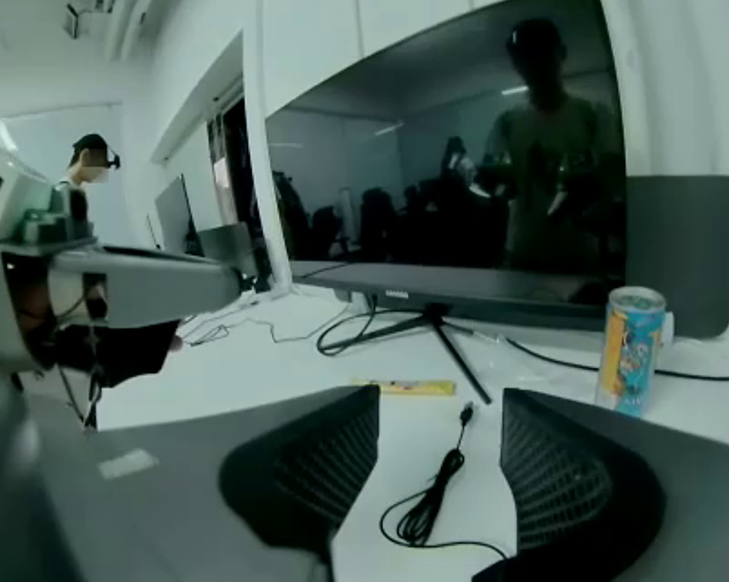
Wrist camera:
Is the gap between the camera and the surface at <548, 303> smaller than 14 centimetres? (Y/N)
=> N.
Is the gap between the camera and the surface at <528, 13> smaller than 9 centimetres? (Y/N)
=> N.
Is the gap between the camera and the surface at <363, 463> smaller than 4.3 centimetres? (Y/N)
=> N.
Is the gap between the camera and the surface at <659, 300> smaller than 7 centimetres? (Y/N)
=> N.
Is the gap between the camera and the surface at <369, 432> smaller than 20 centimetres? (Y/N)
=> Y.
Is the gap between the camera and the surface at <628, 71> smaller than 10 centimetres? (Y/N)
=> N.
